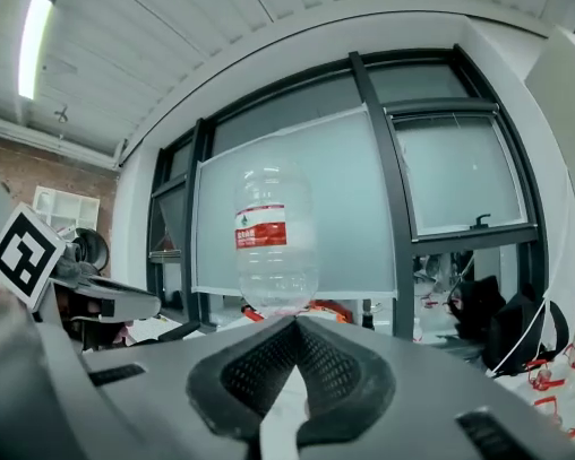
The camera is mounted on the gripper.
The distance between the camera and the bottle @ (272, 241) comes out to 40 centimeters.
Point (294, 265) and the bottle @ (272, 241) are 8 centimeters apart.
The actual distance between point (382, 271) and point (267, 96) is close to 171 centimeters.
The distance from point (185, 189) to point (231, 121) is 85 centimeters.
Measured from the camera, point (231, 121) is 159 centimeters away.
